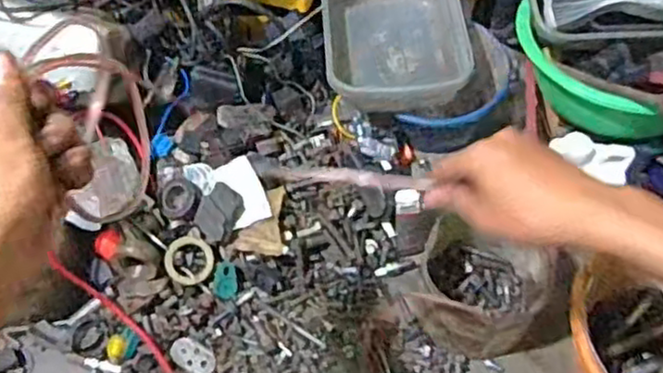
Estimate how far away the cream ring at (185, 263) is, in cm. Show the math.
Endpoints: (191, 232), (191, 288)
Actual size ≈ 6.6 cm
Size in pixels = 288 − 232 = 56 px
Focal length ≈ 700 px
Distance from the camera = focal length × actual size ÷ size in pixels = 700 × 6.6 ÷ 56 = 82.5 cm
